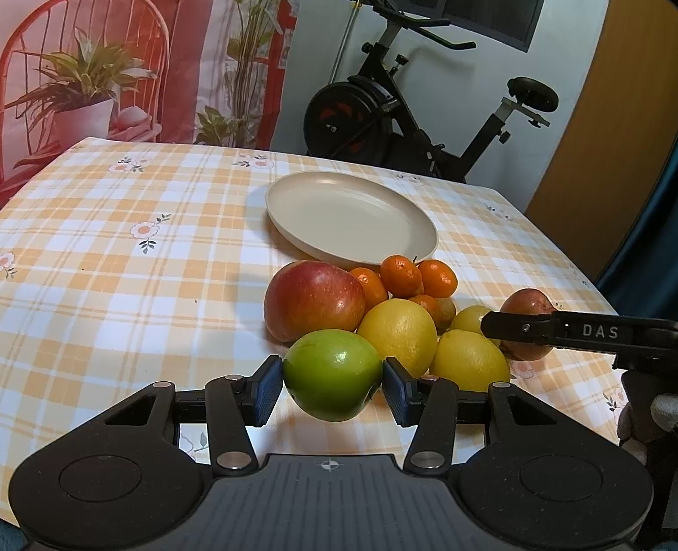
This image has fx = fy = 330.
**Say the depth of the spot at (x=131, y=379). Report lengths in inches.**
The spot at (x=131, y=379) sits about 6.8 inches away.

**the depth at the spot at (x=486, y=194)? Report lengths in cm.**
It's 64.0 centimeters away.

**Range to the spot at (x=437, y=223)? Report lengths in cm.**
About 44.9 centimeters.

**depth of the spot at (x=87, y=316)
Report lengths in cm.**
The depth is 19.5 centimeters.

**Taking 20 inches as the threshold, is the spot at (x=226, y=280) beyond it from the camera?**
No

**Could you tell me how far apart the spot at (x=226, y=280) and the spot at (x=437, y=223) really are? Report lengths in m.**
Roughly 0.307 meters in a straight line.

